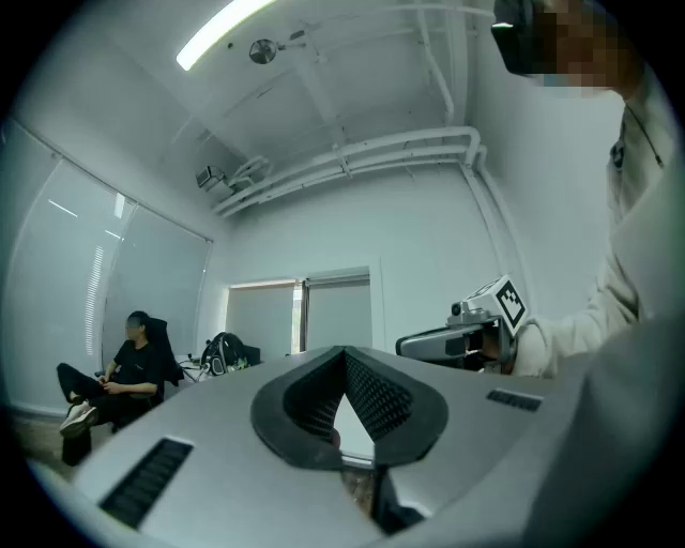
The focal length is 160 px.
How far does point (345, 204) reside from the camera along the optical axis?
5.136 ft

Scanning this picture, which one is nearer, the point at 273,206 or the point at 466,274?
the point at 466,274

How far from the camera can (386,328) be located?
1130 millimetres

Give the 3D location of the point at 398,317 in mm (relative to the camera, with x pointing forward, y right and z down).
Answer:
(1123, 408, 319)

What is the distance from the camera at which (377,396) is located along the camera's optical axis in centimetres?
6.9

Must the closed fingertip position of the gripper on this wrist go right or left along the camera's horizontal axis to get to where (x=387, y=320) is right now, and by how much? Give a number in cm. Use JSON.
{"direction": "right", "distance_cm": 32.6}

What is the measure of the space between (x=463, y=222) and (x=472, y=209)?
171mm

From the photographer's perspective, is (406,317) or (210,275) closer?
(406,317)

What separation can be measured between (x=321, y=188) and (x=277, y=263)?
0.995 meters

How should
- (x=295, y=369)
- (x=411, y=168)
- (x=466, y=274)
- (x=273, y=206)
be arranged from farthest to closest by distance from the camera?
(x=273, y=206)
(x=411, y=168)
(x=466, y=274)
(x=295, y=369)

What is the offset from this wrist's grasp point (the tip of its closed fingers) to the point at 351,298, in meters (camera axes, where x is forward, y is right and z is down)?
(1.291, 0.069, 0.161)

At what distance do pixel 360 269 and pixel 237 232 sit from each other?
76.77 inches

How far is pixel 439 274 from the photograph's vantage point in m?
1.094

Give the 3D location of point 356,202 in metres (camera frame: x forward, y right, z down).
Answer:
(1.527, 0.141, -0.709)

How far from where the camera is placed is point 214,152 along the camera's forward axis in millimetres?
1511

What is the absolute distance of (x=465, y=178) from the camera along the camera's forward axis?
1.197 meters

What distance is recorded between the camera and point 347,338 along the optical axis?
1325 millimetres

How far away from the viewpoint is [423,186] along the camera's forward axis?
1.332 metres

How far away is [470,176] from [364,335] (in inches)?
68.78

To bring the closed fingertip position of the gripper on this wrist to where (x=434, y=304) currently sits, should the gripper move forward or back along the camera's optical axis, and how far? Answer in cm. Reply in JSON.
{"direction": "forward", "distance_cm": 94.2}

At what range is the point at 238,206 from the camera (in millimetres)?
1793

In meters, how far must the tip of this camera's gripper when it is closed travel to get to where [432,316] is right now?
1.143

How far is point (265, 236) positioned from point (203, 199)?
3.432 ft

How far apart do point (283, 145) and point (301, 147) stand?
0.233 metres

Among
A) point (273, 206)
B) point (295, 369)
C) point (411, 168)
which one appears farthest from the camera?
point (273, 206)

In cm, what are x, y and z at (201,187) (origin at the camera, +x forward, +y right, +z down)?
(158.3, -187.0, -114.3)

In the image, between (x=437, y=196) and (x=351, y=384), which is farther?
(x=437, y=196)
